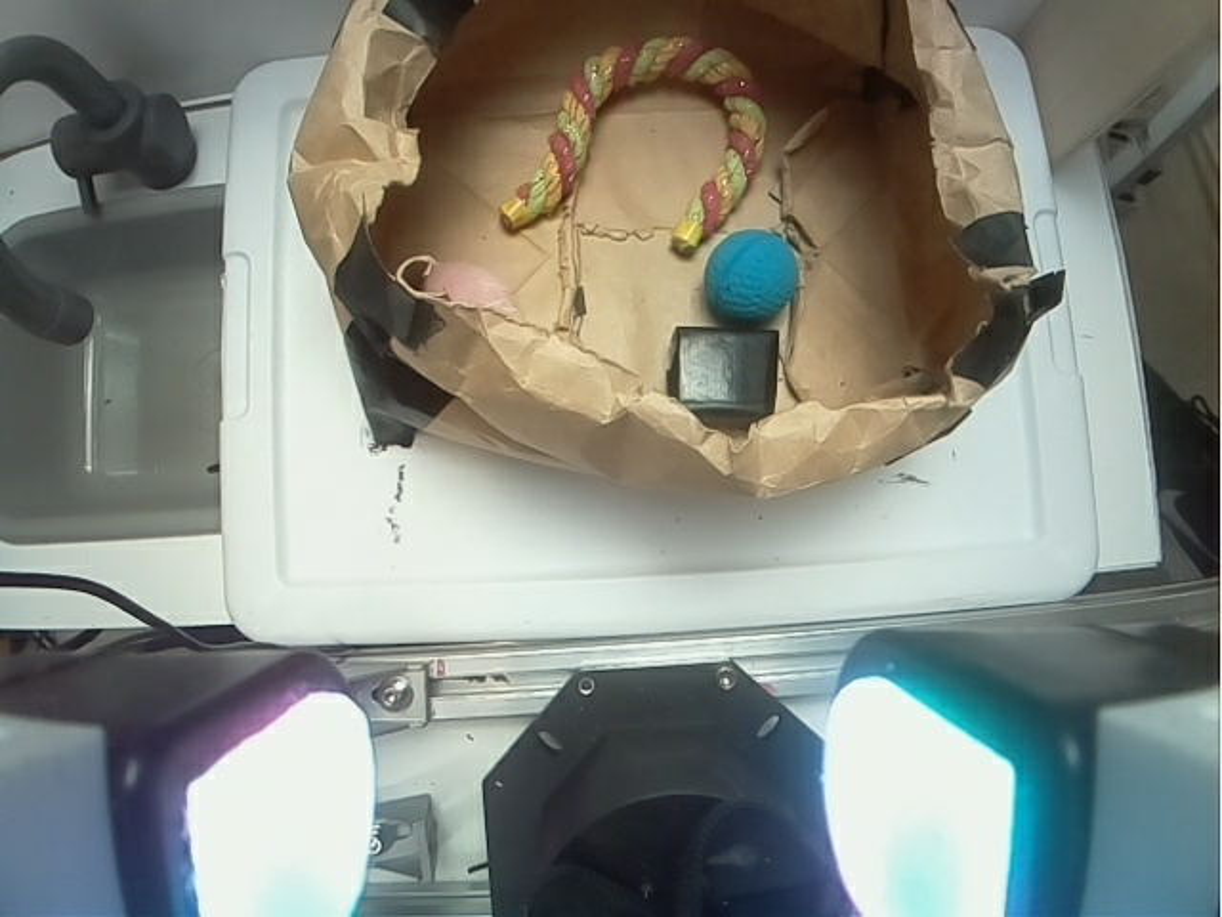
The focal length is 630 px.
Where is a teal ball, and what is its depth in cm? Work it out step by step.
Location: (753, 266)
Edges: (705, 277), (799, 277)
Size in pixels = 799 - 705 = 94 px
Physical size ~ 3.9 cm
Distance = focal length * physical size / size in pixels = 630 * 3.9 / 94 = 26.1 cm
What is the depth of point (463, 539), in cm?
28.1
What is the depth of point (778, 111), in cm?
29.2
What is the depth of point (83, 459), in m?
0.29
